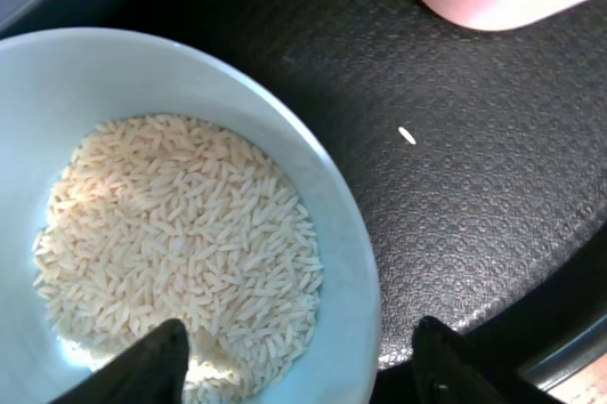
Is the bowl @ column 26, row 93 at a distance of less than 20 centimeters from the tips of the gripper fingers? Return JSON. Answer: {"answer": true}
